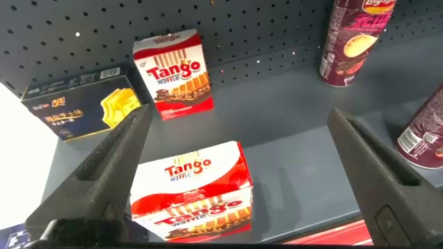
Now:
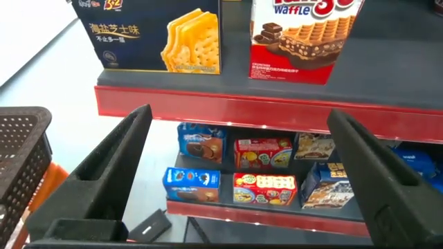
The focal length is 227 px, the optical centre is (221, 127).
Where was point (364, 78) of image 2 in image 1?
[281, 202]
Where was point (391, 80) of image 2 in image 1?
[304, 195]
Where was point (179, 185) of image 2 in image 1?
out of view
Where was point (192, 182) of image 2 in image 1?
out of view
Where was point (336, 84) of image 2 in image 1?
[258, 221]
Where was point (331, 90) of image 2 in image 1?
[255, 235]
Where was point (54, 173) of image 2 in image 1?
out of view
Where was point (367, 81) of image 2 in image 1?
[284, 206]
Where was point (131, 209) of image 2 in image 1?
out of view
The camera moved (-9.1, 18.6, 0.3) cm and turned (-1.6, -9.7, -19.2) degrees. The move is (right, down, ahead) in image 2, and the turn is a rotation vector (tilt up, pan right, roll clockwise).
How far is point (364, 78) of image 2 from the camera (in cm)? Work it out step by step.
In image 1: (281, 202)
Lens distortion: small
Without the rotation = (281, 202) rotated by (1.6, 9.7, 19.2) degrees = (294, 221)
Shift in y = 221 - 78 = 143 px
Pixels from centre = 221 - 127 = 94 px
Depth = (focal length * move down - pixels from centre * move ahead) / shift = (227 * 18.6 - 94 * 0.3) / 143 = (4222.2 - 28.2) / 143 = 4194 / 143 = 29.3 cm
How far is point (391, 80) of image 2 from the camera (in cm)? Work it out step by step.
In image 1: (304, 195)
Lens distortion: small
Without the rotation = (304, 195) rotated by (1.6, 9.7, 19.2) degrees = (320, 224)
Shift in y = 224 - 80 = 144 px
Pixels from centre = 224 - 127 = 97 px
Depth = (focal length * move down - pixels from centre * move ahead) / shift = (227 * 18.6 - 97 * 0.3) / 144 = (4222.2 - 29.1) / 144 = 4193.1 / 144 = 29.1 cm
